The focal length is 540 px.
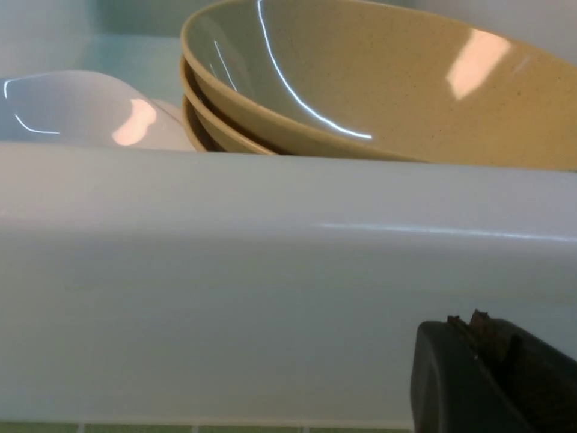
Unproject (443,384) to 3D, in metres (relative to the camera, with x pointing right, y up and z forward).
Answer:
(0.026, -0.029, 0.094)

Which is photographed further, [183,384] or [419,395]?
[183,384]

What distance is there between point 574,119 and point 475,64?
0.081 m

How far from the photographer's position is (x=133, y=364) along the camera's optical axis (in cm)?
18.9

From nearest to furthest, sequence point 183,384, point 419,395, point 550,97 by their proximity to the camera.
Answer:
1. point 419,395
2. point 183,384
3. point 550,97

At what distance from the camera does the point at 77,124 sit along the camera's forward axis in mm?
326

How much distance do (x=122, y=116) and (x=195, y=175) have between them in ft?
0.669

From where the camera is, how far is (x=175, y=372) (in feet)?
0.637

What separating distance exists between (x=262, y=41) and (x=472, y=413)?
0.987 ft

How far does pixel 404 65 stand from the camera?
1.229 ft

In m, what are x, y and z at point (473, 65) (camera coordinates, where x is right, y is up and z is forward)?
(0.119, 0.097, 0.358)

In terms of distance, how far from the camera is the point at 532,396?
0.300ft

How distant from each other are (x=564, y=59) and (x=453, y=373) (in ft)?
0.999

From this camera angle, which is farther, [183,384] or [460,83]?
[460,83]

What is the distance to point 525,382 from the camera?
3.71 inches

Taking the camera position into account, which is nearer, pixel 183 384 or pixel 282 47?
pixel 183 384

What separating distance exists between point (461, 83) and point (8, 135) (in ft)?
0.916

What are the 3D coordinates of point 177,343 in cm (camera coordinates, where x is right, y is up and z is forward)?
(-3.7, -4.2, 17.9)

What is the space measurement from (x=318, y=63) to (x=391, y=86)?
0.172 feet

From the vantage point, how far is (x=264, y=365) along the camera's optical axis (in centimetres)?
19.2

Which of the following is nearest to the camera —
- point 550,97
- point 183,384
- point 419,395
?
point 419,395

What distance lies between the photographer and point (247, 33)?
33.6cm

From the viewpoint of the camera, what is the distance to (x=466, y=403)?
0.088 meters
